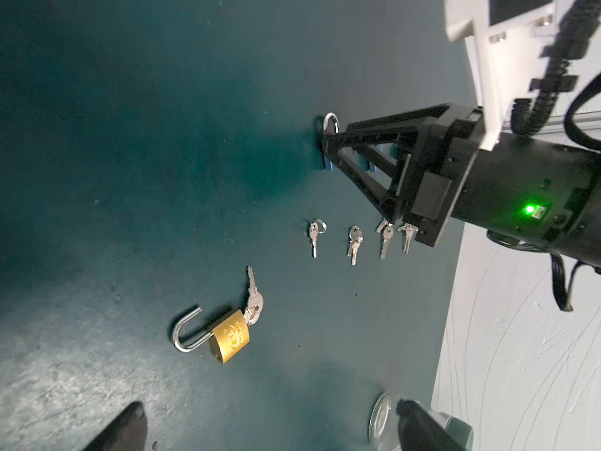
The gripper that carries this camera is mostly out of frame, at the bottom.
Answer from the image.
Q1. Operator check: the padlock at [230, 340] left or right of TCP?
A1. left

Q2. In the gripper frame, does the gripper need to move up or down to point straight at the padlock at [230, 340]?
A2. down

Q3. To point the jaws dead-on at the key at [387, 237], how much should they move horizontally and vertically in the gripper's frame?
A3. right by 15.3 centimeters and down by 7.0 centimeters

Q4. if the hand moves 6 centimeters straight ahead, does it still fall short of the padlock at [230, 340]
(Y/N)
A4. Y

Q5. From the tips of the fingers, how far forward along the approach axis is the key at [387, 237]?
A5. about 28.3 centimeters

